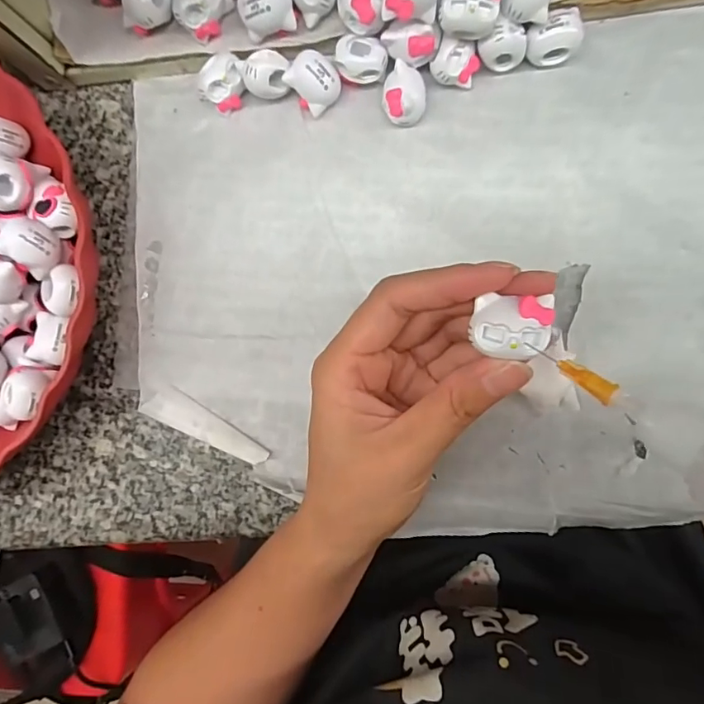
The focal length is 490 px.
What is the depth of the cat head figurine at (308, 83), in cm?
24.1
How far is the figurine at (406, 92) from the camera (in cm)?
23.7
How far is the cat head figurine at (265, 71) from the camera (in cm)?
24.4
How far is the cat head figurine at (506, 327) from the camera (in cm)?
15.6
